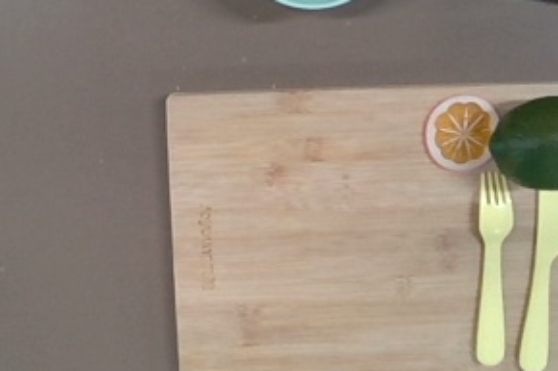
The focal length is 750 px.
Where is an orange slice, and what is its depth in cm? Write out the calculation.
Position in the image: (458, 127)
Endpoints: (461, 95), (461, 170)
Apparent size = 170 - 95 = 75 px
Actual size ≈ 5.7 cm
Distance from the camera = focal length · actual size / apparent size = 750 · 5.7 / 75 = 57.0 cm
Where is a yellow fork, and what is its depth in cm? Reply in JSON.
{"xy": [493, 189], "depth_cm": 56.3}
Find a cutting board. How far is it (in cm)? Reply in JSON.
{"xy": [326, 248], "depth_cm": 58.1}
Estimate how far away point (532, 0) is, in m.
0.558
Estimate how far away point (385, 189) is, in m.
0.571
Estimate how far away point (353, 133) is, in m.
0.564
